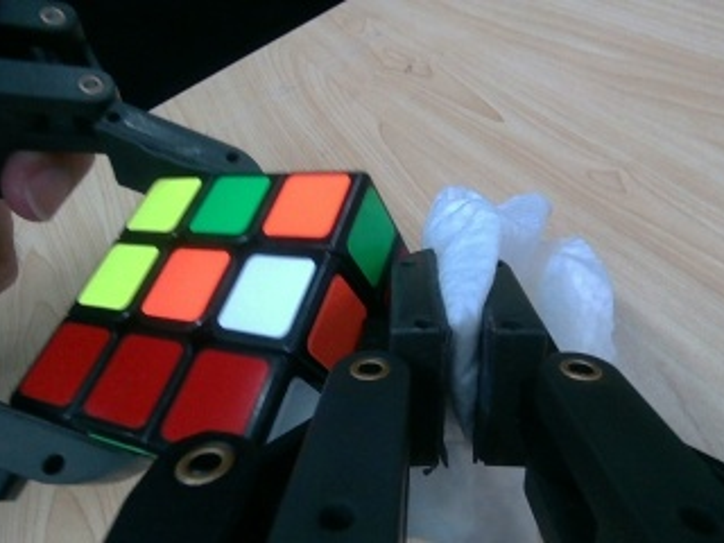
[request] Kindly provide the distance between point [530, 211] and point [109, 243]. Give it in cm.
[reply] approx 27.3 cm
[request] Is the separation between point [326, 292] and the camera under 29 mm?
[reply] no
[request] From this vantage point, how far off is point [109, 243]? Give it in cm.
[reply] Roughly 31.8 cm from the viewpoint.
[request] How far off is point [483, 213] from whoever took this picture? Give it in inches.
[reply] It's roughly 4.7 in from the lens.
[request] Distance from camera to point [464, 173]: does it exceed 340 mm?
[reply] no
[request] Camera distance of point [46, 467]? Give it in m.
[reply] It's about 0.071 m away.
